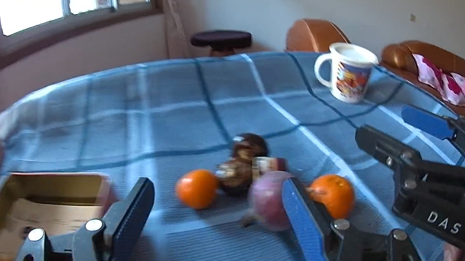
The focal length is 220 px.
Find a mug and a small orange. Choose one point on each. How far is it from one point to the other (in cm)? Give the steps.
Mug: pixel (353, 62), depth ≈ 31.9 cm
Small orange: pixel (196, 188), depth ≈ 18.3 cm
Gap in the image plane ≈ 30.4 cm
Depth gap = 31.9 − 18.3 = 13.6 cm
Total distance = √(gap in the image plane² + depth gap²) = √(30.4² + 13.6²) = 33.3 cm
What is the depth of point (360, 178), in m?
0.197
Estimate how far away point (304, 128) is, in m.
0.288
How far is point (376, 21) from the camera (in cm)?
180.4
